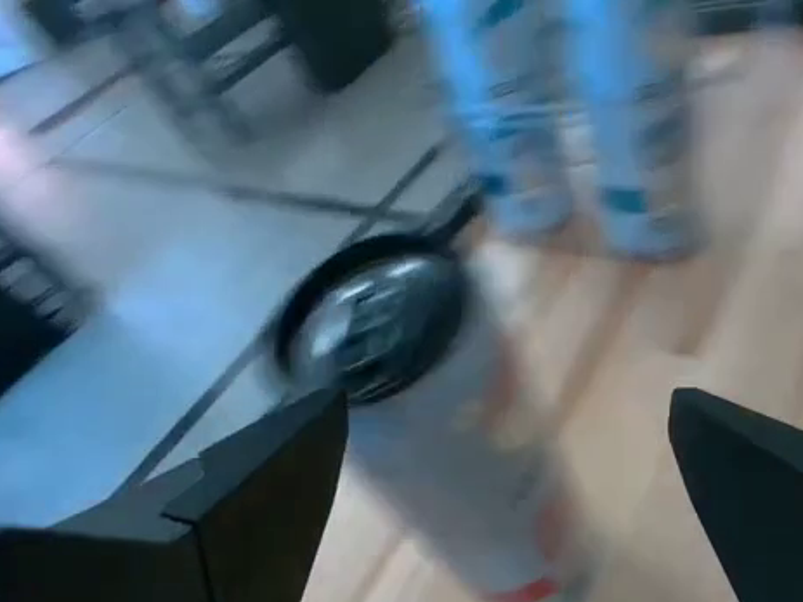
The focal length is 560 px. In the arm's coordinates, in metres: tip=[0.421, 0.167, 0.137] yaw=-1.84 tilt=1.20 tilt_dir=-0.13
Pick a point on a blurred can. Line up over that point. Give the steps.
Blurred can: at (425, 417)
Where the gripper would land: below the image
Gap right in the image: about -0.019 m
Gap up in the image: about 0.003 m
Image right, in the arm's axes = (cos(yaw), sin(yaw)) = (cos(-1.84), sin(-1.84)) = (-0.266, -0.964)
Image up, in the arm's axes = (-sin(yaw), cos(yaw)) = (0.964, -0.266)
Move = gap right * image right + gap up * image up = -0.019 * (-0.266, -0.964) + 0.003 * (0.964, -0.266) = (0.008, 0.018) m
Goal = tip + move = (0.421, 0.167) + (0.008, 0.018) = (0.429, 0.185) m
Distance to move = sqrt(0.008^2 + 0.018^2) = 0.01970 m
Lined up already (within 0.02 m)? 0.01970 < 0.02, so yes
